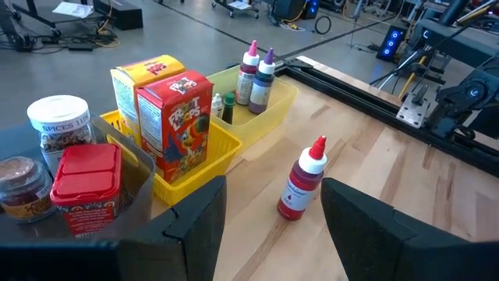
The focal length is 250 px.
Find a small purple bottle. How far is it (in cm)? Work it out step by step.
Position in the image: (263, 77)
Endpoints: (255, 112), (271, 49)
Span in the image = √((271 − 255)² + (112 − 49)²) = 65 px
Actual span ≈ 11.5 cm
Distance = focal length × actual span ÷ span in the image = 250 × 11.5 ÷ 65 = 44.2 cm
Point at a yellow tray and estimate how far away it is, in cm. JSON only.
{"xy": [224, 144], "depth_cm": 33.3}
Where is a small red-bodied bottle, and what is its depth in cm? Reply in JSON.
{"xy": [307, 171], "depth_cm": 26.2}
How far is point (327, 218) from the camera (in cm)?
9.8
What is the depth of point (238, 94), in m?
0.480
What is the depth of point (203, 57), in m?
2.683
